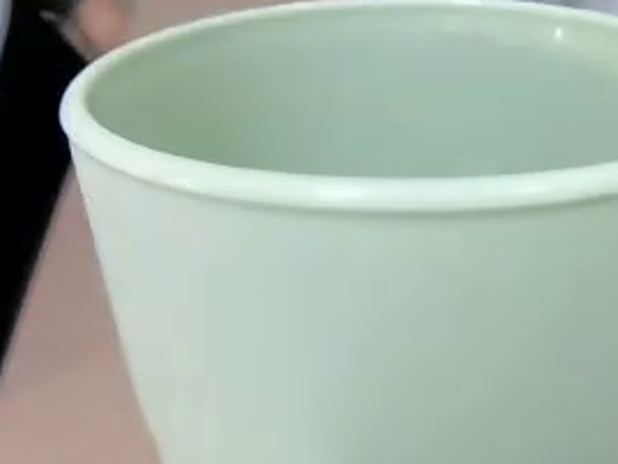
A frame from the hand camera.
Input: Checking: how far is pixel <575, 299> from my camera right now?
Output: About 0.070 m.
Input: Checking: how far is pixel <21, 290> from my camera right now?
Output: About 0.633 m.
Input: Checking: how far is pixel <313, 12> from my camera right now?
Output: About 0.135 m.
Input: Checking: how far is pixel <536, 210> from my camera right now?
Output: About 0.064 m.
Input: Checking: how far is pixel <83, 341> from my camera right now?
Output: About 0.530 m.
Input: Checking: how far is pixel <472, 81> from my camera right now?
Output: About 0.137 m.
